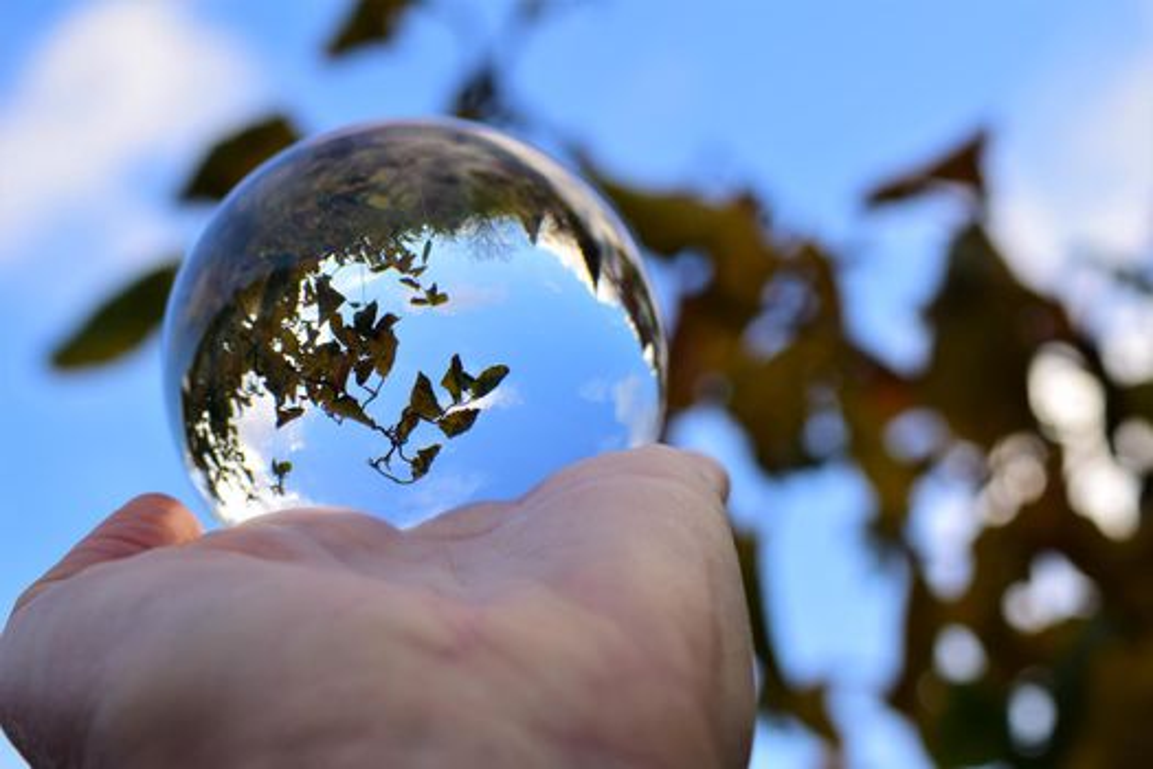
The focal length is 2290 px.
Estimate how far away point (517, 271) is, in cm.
41.2
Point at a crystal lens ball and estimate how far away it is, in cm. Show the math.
Position in the image: (407, 328)
Endpoints: (165, 363), (648, 293)
Apparent span = sqrt((648 - 165)^2 + (363 - 293)^2) = 488 px
True span: about 8.8 cm
Distance = focal length * true span / apparent span = 2290 * 8.8 / 488 = 41.3 cm
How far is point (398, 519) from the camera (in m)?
0.41
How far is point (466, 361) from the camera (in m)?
0.40
